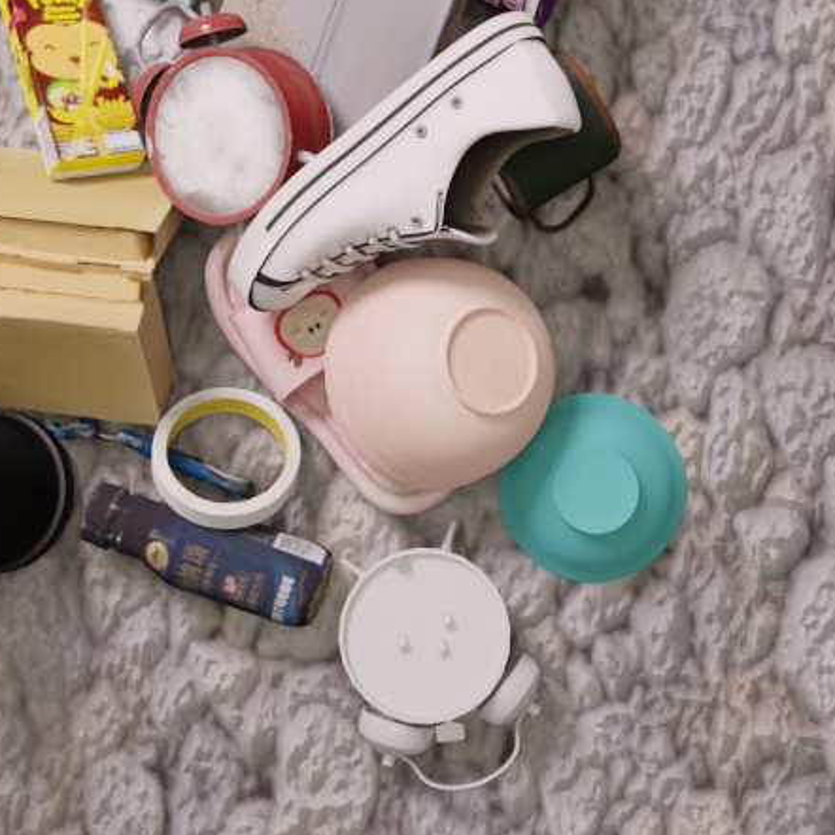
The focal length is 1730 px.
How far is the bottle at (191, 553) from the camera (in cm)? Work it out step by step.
Opposite edges: (83, 512), (325, 592)
Real span across the line of sight ≈ 16.2 cm
Span in pixels = √((325 - 83)² + (592 - 512)²) = 255 px
Distance from the camera = focal length × real span / span in pixels = 1730 × 16.2 / 255 = 109.9 cm
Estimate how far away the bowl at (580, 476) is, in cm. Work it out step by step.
Opposite edges: (496, 487), (687, 487)
Real span across the line of sight ≈ 12.1 cm
Span in pixels = 687 - 496 = 191 px
Distance from the camera = focal length × real span / span in pixels = 1730 × 12.1 / 191 = 109.6 cm
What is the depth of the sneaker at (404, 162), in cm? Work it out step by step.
Opposite edges: (257, 310), (559, 64)
Real span across the line of sight ≈ 23.3 cm
Span in pixels = √((559 - 257)² + (310 - 64)²) = 390 px
Distance from the camera = focal length × real span / span in pixels = 1730 × 23.3 / 390 = 103.4 cm
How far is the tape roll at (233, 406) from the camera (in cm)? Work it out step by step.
Opposite edges: (149, 459), (302, 459)
Real span across the line of sight ≈ 9.7 cm
Span in pixels = 302 - 149 = 153 px
Distance from the camera = focal length × real span / span in pixels = 1730 × 9.7 / 153 = 109.7 cm
